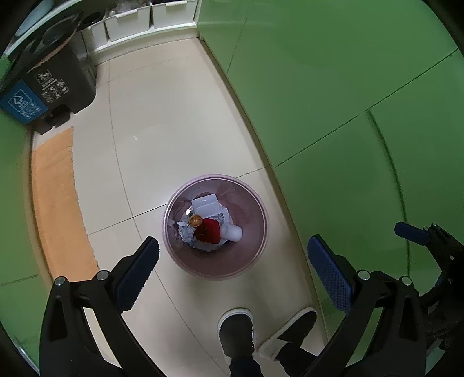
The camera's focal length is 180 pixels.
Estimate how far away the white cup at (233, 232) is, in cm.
47.7
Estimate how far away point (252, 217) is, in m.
0.42
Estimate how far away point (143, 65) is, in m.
0.58
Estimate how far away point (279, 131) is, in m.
0.45
